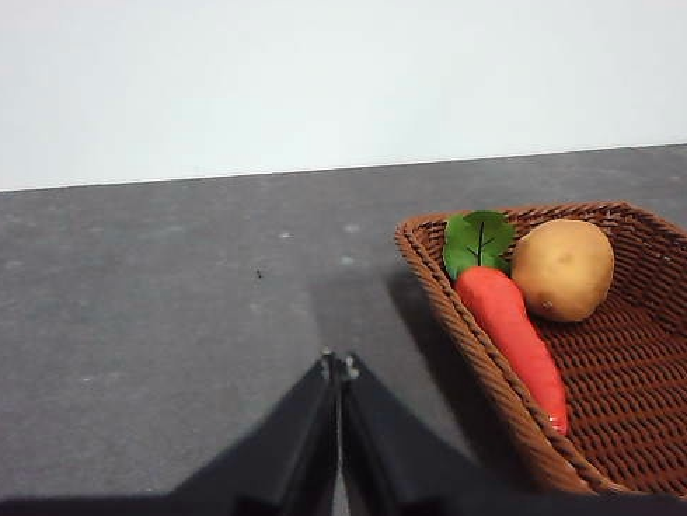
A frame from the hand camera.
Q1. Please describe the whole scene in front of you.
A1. A brown woven basket sits at the right on a dark grey surface, holding a long red-orange item with a green leaf at its top and a rounded tan item beside it. The rest of the surface is mostly bare, with a plain white background behind it. Dark gripper fingers reach in from the bottom of the view.

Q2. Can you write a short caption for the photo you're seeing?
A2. Toy-like produce rests in a brown woven basket on a dark grey surface.

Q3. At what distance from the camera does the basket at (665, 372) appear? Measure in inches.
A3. The camera's distance to the basket at (665, 372) comes out to 14.6 in.

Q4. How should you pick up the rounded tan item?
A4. Gently, gripping it around its sides.

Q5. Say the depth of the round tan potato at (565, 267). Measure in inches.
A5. The round tan potato at (565, 267) is at a depth of 15.5 in.

